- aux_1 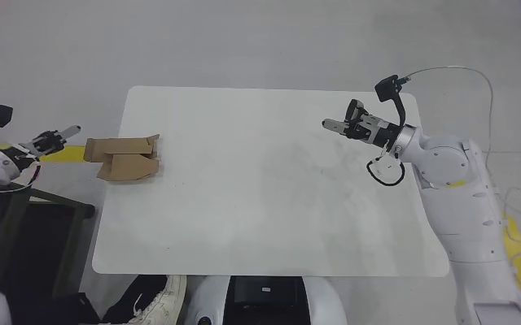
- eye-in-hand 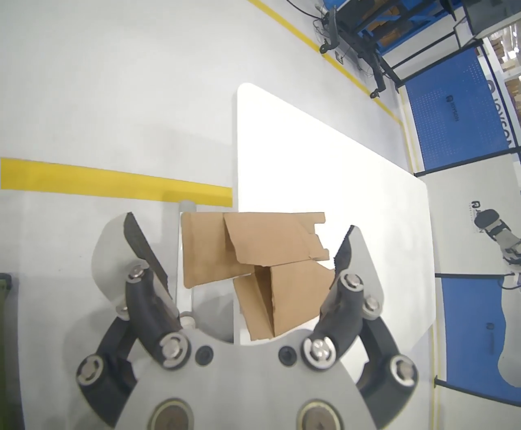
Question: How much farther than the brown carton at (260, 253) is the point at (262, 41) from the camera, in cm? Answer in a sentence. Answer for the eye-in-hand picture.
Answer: Depth-wise, the point at (262, 41) exceeds the brown carton at (260, 253) by 104.0 cm.

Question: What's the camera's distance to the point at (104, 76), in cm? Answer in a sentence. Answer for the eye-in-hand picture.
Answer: The distance between the lens and the point at (104, 76) is 71.6 cm.

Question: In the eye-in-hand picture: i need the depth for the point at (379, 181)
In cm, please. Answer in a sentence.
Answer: Looking through the camera, the point at (379, 181) is about 53.8 cm away.

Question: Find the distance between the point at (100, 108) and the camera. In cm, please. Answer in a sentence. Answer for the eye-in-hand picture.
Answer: The point at (100, 108) lies at roughly 69.8 cm from the camera.

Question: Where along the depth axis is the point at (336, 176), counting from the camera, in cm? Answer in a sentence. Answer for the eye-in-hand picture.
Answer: The estimated depth of the point at (336, 176) from the camera is 40.4 cm.

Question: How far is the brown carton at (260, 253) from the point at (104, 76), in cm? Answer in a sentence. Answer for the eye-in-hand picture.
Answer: Going straight from the brown carton at (260, 253) to the point at (104, 76) covers 96.2 cm.

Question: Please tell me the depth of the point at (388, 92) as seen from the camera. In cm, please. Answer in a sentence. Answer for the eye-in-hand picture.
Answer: Relative to the camera, the point at (388, 92) sits at a depth of 266.4 cm.

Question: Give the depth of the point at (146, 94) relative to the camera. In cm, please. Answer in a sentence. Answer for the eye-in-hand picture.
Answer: Looking through the camera, the point at (146, 94) is about 80.2 cm away.

